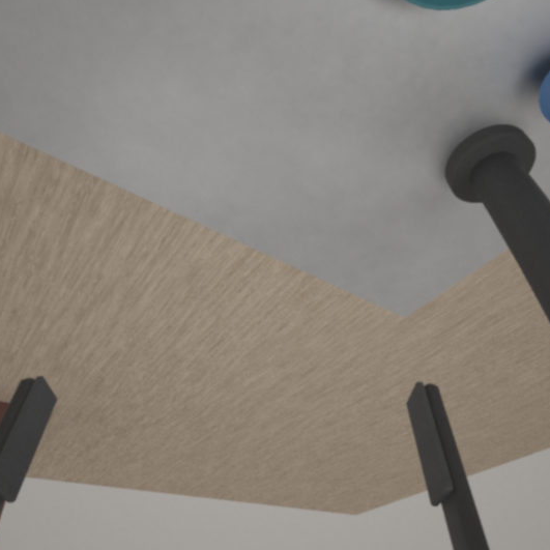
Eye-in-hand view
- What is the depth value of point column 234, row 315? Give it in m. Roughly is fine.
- Around 2.15 meters
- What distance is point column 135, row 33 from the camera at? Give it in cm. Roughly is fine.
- Around 35 centimeters
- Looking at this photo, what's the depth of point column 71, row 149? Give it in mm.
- Around 428 millimeters
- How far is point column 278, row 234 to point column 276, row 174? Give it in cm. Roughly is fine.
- Around 9 centimeters
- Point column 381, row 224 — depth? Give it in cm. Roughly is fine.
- Around 53 centimeters
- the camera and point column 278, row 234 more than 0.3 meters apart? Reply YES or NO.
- YES
